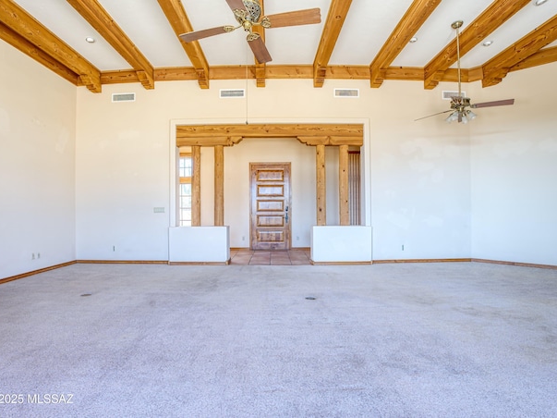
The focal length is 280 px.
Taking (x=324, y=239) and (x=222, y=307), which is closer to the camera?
(x=222, y=307)

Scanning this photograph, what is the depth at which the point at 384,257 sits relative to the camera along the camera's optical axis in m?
5.69

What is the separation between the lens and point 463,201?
5.73 m

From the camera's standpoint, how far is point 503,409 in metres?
1.50

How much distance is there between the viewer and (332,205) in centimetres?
780

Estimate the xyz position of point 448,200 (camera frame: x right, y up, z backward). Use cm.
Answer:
(355, 18, -571)

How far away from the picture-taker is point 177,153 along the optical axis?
598 cm

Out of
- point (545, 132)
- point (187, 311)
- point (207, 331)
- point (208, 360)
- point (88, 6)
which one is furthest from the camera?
point (545, 132)

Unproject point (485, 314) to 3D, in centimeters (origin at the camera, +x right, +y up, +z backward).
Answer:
(214, -109, -282)

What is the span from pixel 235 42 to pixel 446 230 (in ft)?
18.0

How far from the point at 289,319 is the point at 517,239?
5235 millimetres

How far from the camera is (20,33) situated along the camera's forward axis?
14.1 ft

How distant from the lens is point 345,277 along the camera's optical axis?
4.51 m

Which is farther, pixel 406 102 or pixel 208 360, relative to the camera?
pixel 406 102

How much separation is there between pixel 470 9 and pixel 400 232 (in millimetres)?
3807

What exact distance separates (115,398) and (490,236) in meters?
6.61

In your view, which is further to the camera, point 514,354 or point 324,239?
point 324,239

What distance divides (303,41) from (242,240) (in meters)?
4.94

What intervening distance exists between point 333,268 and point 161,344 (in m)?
3.57

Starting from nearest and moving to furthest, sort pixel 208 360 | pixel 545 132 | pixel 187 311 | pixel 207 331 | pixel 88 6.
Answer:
pixel 208 360
pixel 207 331
pixel 187 311
pixel 88 6
pixel 545 132

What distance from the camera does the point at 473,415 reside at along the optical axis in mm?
1459

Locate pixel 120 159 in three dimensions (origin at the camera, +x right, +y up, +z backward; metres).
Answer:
(-3.29, 1.03, -5.83)

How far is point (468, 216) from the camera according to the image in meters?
5.74
